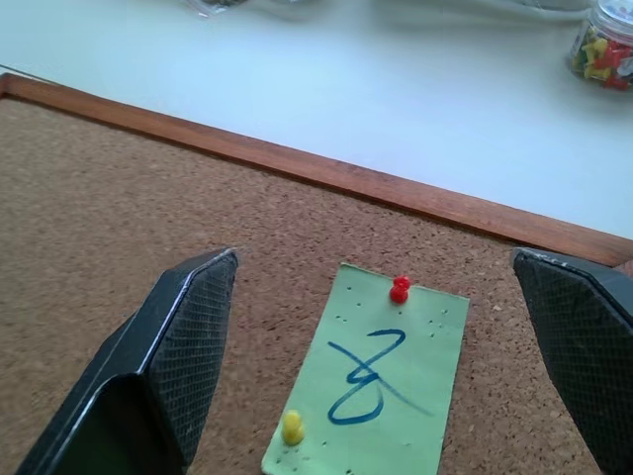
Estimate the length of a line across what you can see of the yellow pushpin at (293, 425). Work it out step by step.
True size ~ 1.0 cm
Edges: (293, 411), (293, 445)
Size in the image = 445 - 411 = 34 px
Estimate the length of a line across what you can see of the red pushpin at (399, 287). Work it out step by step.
True size ~ 1.2 cm
Edges: (397, 304), (402, 275)
Size in the image = sqrt((402 - 397)**2 + (304 - 275)**2) = 29 px
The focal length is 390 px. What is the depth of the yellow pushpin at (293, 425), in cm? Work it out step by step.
Distance = focal length * true size / size in the image = 390 * 1.0 / 34 = 11.5 cm
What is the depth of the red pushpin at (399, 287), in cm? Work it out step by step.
Distance = focal length * true size / size in the image = 390 * 1.2 / 29 = 16.1 cm
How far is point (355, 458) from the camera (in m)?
0.123
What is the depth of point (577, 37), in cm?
26.5
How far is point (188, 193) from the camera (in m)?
0.194
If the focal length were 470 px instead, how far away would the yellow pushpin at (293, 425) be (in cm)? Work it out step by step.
Distance = focal length * true size / size in the image = 470 * 1.0 / 34 = 13.8 cm
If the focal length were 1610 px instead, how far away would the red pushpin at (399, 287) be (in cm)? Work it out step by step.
Distance = focal length * true size / size in the image = 1610 * 1.2 / 29 = 66.6 cm
